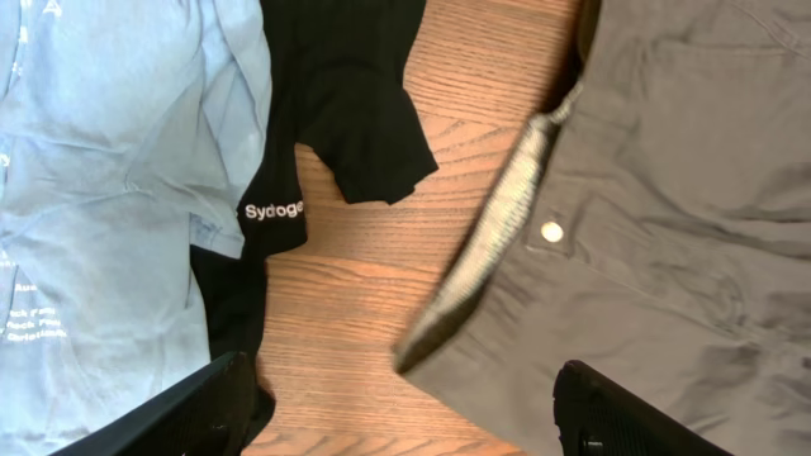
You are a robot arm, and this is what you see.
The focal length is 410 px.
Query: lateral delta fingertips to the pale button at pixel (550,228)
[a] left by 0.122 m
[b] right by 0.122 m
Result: b
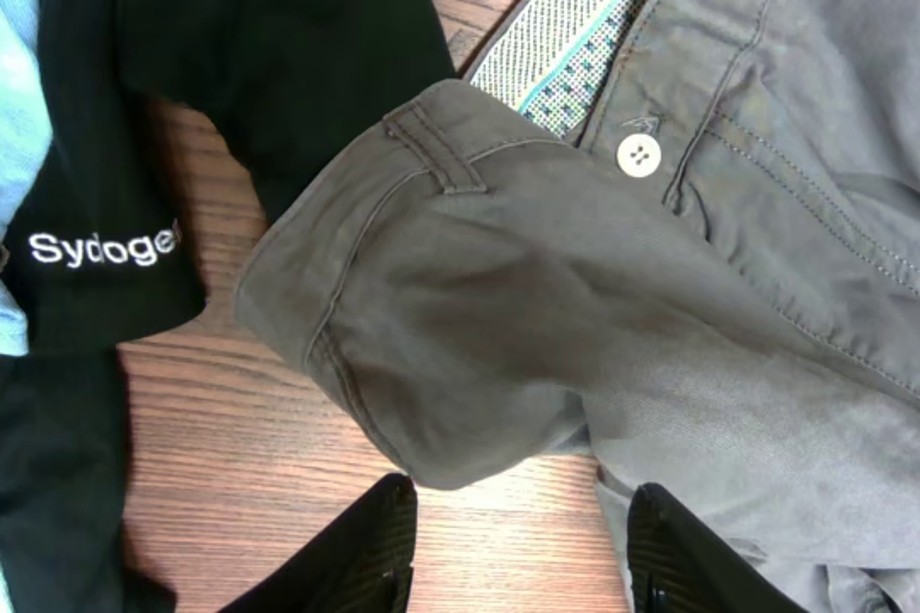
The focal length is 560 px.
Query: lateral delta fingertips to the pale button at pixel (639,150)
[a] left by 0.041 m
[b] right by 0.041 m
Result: b
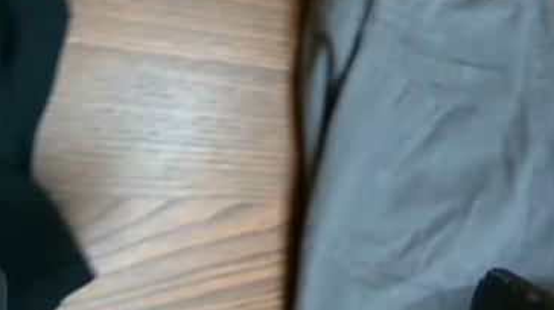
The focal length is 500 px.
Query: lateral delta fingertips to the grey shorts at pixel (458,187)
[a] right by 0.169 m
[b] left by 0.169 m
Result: a
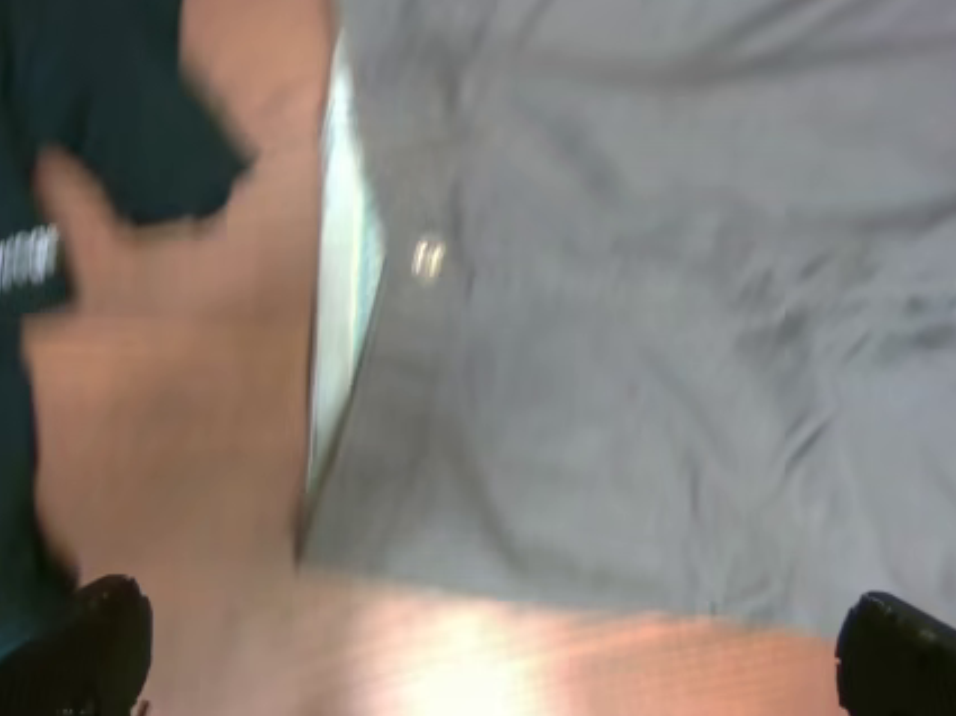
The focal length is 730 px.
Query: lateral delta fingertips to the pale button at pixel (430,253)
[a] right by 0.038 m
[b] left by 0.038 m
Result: b
